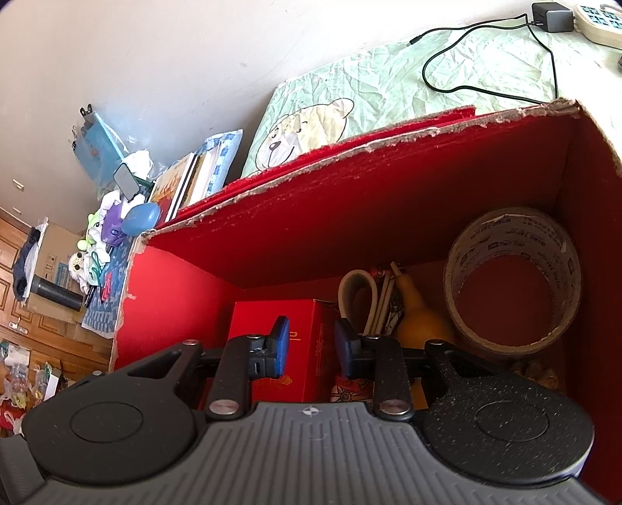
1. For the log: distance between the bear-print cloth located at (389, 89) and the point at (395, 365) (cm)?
35.5 cm.
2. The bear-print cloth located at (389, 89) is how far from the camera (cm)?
32.4 cm.
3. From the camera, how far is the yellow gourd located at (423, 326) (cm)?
15.9 cm.
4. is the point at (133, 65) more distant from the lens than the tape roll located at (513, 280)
Yes.
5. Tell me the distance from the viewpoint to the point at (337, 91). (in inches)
14.9 in.
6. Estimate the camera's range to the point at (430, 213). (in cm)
15.3 cm.
